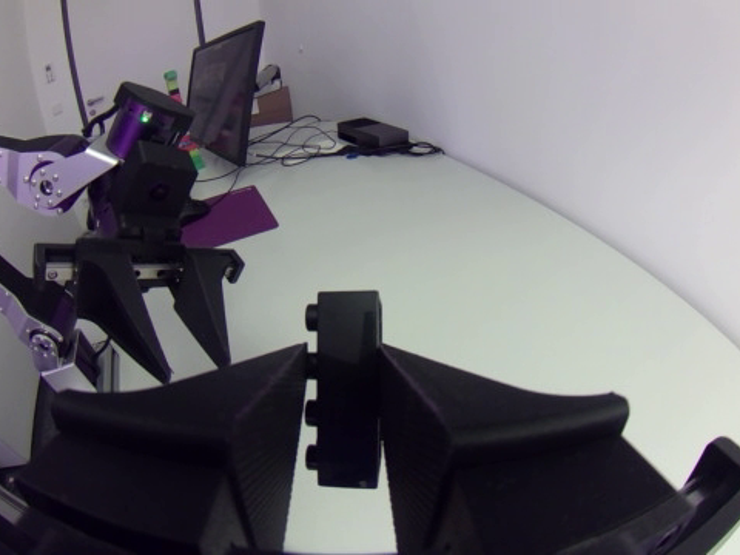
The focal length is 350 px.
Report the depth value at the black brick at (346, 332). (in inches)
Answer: 4.9
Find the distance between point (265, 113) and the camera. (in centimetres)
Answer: 195.5
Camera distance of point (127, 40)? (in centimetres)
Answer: 151.5
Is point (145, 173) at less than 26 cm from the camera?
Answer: yes
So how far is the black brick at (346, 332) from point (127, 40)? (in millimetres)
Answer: 2649
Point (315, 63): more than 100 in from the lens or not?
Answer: no
